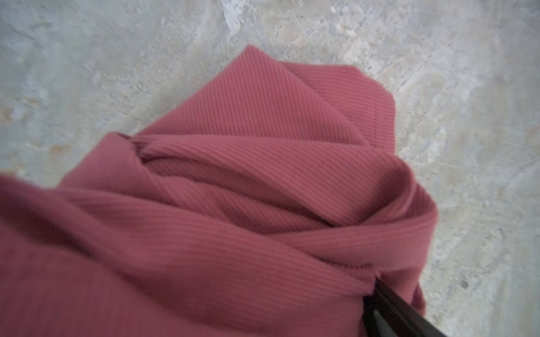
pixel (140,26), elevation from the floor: 0.0 cm
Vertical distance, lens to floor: 10.4 cm
